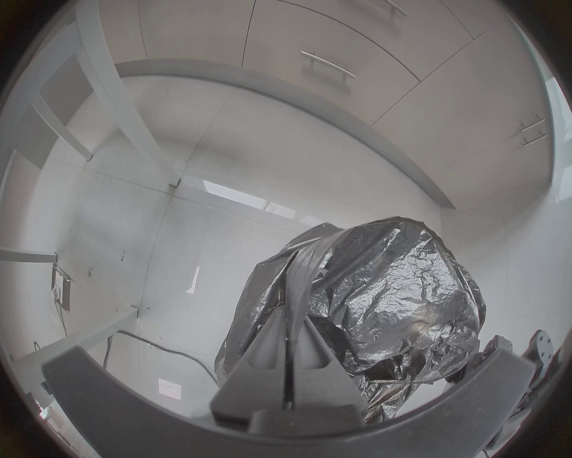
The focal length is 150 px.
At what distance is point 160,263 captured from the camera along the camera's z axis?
0.944ft

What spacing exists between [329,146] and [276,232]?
359 mm

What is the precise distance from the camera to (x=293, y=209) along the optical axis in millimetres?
408

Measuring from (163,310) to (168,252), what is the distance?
137 millimetres

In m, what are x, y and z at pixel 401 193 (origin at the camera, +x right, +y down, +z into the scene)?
(0.515, -0.164, 0.586)

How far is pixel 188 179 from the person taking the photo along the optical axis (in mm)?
336

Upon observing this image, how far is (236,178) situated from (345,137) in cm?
45.0

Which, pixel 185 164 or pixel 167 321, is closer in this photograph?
pixel 167 321

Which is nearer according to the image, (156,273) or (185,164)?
(156,273)

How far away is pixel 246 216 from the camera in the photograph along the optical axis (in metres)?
0.368

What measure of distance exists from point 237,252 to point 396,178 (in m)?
0.731

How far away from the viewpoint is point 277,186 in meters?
0.405

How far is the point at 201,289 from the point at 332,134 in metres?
0.639

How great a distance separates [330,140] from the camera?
0.497 m

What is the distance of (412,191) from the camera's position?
24.85 inches

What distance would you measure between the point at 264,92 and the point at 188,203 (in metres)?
0.476

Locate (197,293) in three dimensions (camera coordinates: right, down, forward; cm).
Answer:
(-20.0, 14.3, 30.5)

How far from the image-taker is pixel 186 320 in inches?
11.12

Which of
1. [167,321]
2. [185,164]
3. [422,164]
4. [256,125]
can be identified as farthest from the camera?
[422,164]

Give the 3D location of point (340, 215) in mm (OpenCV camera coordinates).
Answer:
(166, -43, 455)

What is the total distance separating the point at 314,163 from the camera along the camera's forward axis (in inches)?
17.90

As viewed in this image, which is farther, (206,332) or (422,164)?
(422,164)

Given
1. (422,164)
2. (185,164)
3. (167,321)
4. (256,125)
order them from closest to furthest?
(167,321)
(185,164)
(256,125)
(422,164)
